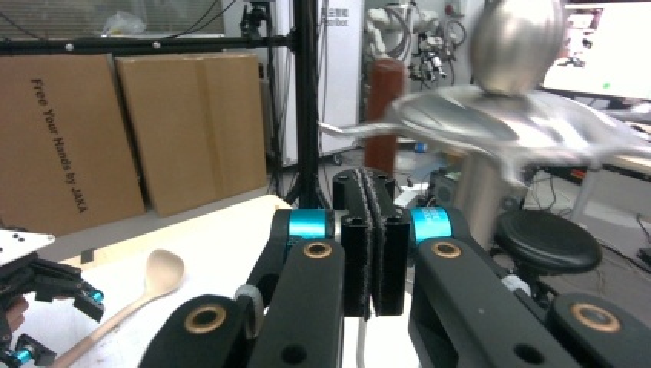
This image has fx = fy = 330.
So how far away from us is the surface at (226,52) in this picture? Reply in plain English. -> Relative to the camera, the surface at (226,52) sits at a depth of 2.08 m.
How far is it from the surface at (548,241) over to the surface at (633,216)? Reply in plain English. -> Straight-line distance, the surface at (548,241) to the surface at (633,216): 1.58 m.
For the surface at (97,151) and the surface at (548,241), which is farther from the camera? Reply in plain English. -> Of the surface at (97,151) and the surface at (548,241), the one farther from the camera is the surface at (97,151).
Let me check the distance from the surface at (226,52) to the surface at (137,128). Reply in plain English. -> As the crow flies, the surface at (226,52) to the surface at (137,128) is 0.72 m.
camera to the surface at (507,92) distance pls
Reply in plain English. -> The depth at the surface at (507,92) is 0.12 m.
